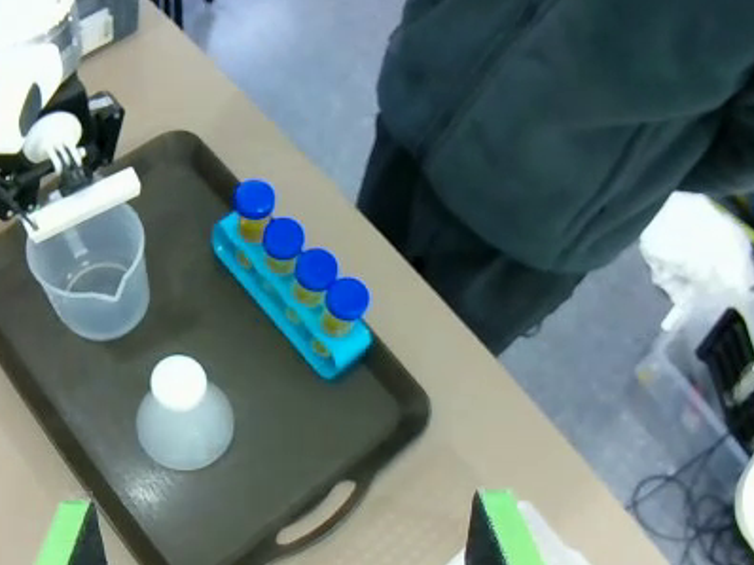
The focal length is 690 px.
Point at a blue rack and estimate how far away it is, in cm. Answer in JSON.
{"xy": [326, 351], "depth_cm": 58.2}
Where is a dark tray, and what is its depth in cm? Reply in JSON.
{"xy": [201, 529], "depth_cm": 56.5}
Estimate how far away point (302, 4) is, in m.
2.041
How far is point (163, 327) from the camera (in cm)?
62.8
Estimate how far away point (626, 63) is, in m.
0.459
